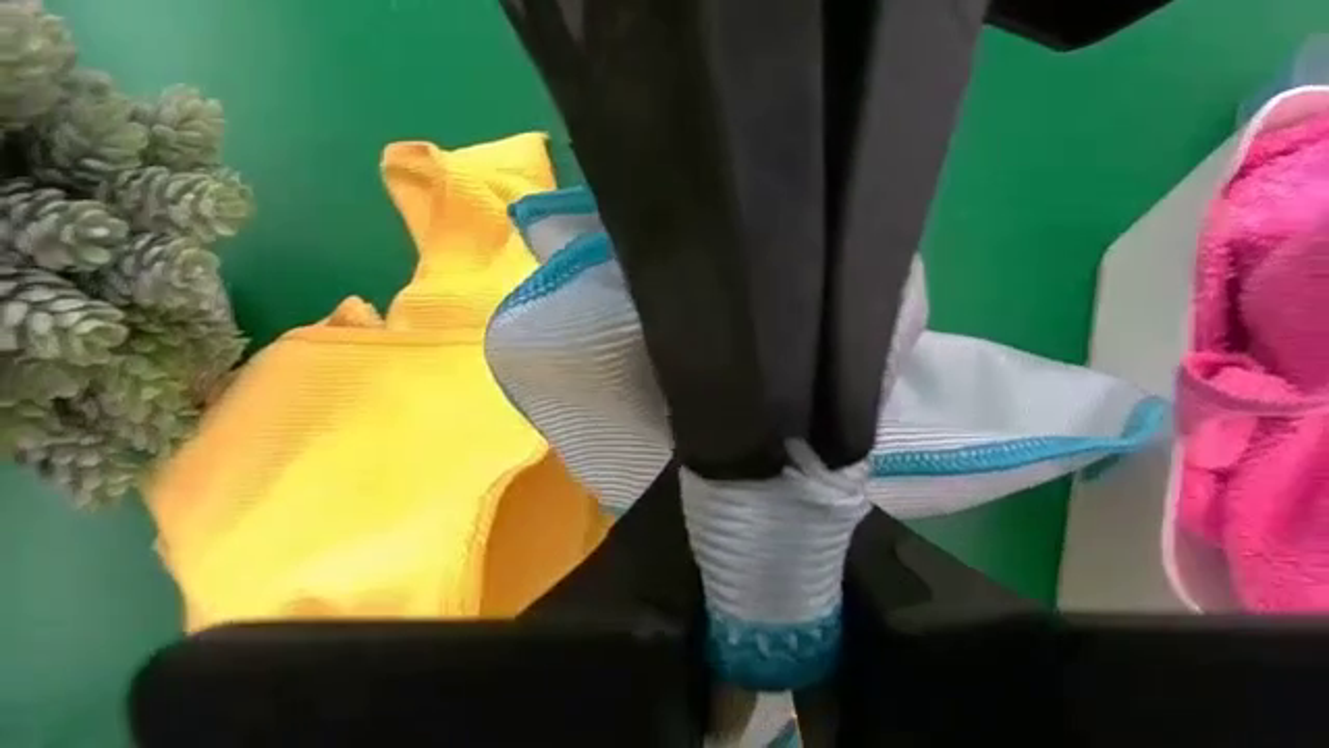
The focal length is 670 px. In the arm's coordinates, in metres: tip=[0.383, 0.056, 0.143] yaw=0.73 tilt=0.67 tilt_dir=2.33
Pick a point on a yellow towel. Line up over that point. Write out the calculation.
Yellow towel: at (354, 478)
Spot straight below the gripper: (726, 487)
Error right in the picture ~ -0.103 m
Error up in the picture ~ 0.014 m
Picture right, in the arm's axes = (cos(yaw), sin(yaw)) = (cos(0.73), sin(0.73)) = (0.745, 0.667)
Picture up, in the arm's axes = (-sin(yaw), cos(yaw)) = (-0.667, 0.745)
Move = error right * picture right + error up * picture up = -0.103 * (0.745, 0.667) + 0.014 * (-0.667, 0.745) = (-0.086, -0.058) m
Target = tip + move = (0.383, 0.056) + (-0.086, -0.058) = (0.297, -0.002) m
Distance to move = sqrt((-0.086)**2 + (-0.058)**2) = 0.104 m
Already lined up (within 0.02 m)? 0.104 >= 0.02, so no
